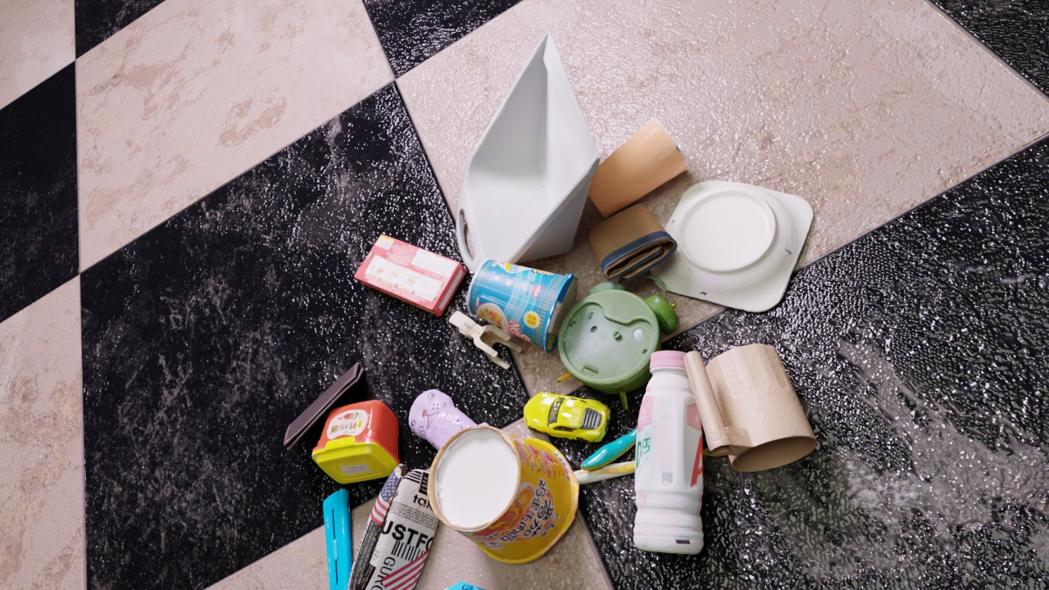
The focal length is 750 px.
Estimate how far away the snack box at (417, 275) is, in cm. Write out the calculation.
Opposite edges: (367, 254), (454, 292)
Physical size ≈ 13.1 cm
Size in pixels = √((454 - 367)² + (292 - 254)²) = 95 px
Distance from the camera = focal length · physical size / size in pixels = 750 · 13.1 / 95 = 103.4 cm
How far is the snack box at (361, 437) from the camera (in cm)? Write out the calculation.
Opposite edges: (312, 450), (398, 450)
Physical size ≈ 10.5 cm
Size in pixels = 398 - 312 = 86 px
Distance from the camera = focal length · physical size / size in pixels = 750 · 10.5 / 86 = 91.6 cm
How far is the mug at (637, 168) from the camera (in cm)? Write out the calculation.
Opposite edges: (589, 197), (674, 141)
Physical size ≈ 12.9 cm
Size in pixels = √((674 - 589)² + (197 - 141)²) = 102 px
Distance from the camera = focal length · physical size / size in pixels = 750 · 12.9 / 102 = 94.9 cm
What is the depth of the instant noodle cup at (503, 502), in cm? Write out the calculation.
Opposite edges: (427, 493), (578, 493)
Physical size ≈ 16.0 cm
Size in pixels = 578 - 427 = 151 px
Distance from the camera = focal length · physical size / size in pixels = 750 · 16.0 / 151 = 79.5 cm
